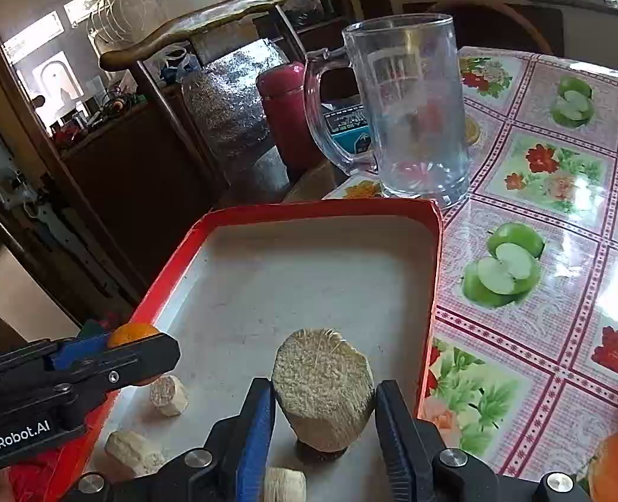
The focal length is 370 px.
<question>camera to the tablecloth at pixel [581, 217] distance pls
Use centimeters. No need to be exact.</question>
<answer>Roughly 23 cm.</answer>
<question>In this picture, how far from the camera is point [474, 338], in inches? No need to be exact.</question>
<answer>Close to 8 in.</answer>
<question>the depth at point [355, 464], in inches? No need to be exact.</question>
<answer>6 in or so.</answer>
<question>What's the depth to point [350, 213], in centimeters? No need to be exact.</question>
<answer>Roughly 28 cm.</answer>
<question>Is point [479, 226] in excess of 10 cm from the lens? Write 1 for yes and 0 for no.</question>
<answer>1</answer>
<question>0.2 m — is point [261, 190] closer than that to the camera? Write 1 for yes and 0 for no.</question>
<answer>0</answer>
